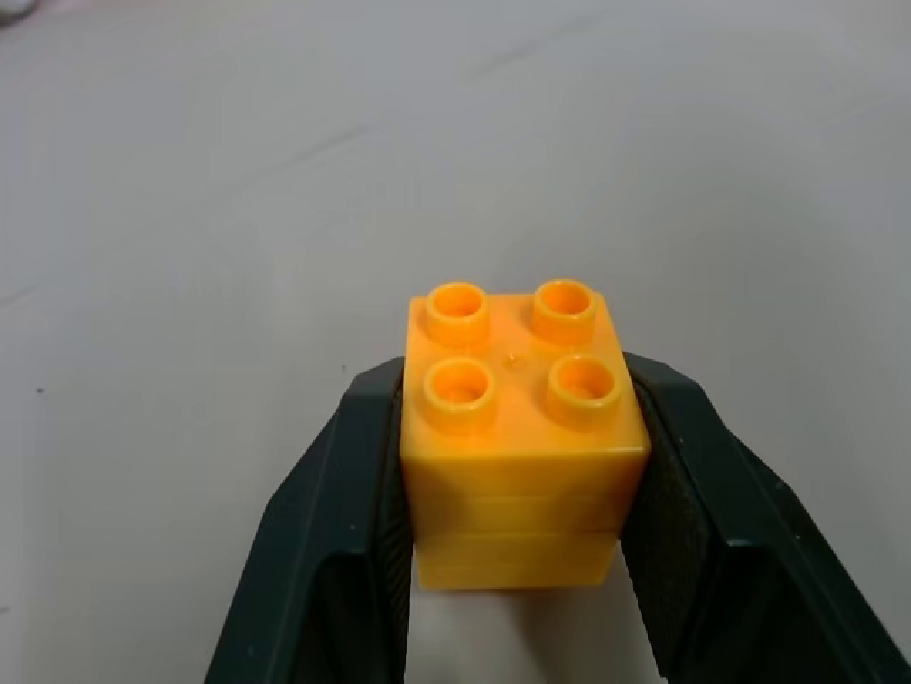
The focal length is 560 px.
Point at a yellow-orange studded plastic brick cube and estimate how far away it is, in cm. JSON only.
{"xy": [527, 438], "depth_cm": 7.0}
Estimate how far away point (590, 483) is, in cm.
7.3
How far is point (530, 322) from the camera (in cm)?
8.7
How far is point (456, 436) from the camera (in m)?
0.07
